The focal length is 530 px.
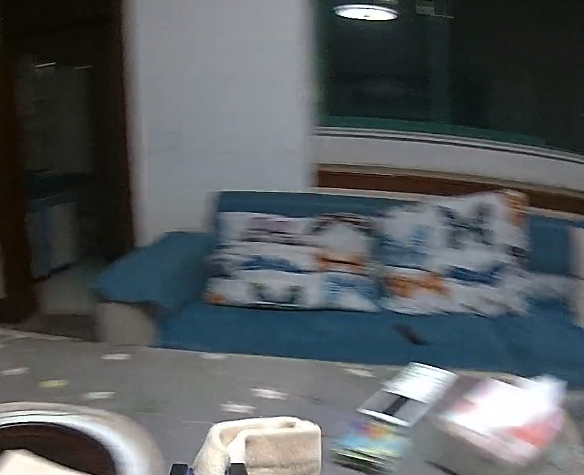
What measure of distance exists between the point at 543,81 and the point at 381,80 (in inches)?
38.33

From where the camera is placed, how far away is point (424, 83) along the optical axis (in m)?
2.85

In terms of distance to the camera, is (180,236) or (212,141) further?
(212,141)

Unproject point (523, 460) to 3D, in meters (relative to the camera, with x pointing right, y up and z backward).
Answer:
(0.218, -0.186, -0.414)

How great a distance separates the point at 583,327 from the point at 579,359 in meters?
0.35

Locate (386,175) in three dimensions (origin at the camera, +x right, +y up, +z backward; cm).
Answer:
(44.5, 29.6, -243.8)

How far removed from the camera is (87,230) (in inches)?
151.62

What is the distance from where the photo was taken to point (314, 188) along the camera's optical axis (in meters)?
2.39

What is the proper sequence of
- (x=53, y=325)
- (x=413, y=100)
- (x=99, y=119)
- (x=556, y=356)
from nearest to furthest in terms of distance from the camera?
(x=556, y=356)
(x=53, y=325)
(x=413, y=100)
(x=99, y=119)

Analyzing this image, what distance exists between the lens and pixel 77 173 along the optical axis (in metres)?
3.76

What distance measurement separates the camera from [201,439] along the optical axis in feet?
1.68

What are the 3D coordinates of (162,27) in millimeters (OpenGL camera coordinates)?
(-539, 974, -2218)

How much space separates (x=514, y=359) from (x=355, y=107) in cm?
179.1

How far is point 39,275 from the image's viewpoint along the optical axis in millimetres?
3249

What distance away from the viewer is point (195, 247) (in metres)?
1.97

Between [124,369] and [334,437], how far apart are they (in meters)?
0.31

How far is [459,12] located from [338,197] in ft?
4.95

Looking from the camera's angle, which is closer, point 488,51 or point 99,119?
point 488,51

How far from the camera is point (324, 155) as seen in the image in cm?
264.6

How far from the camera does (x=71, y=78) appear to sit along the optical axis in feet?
11.76

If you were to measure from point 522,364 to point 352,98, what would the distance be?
6.078ft

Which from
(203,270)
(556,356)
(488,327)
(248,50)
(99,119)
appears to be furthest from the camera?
(99,119)

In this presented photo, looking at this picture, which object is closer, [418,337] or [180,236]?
[418,337]
